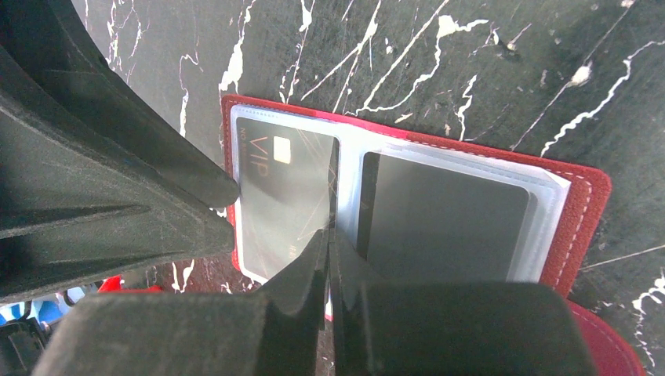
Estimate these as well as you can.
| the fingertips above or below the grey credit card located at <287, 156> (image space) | below |
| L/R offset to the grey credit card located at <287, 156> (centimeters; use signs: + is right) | -2 |
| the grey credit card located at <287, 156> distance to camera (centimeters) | 15 |
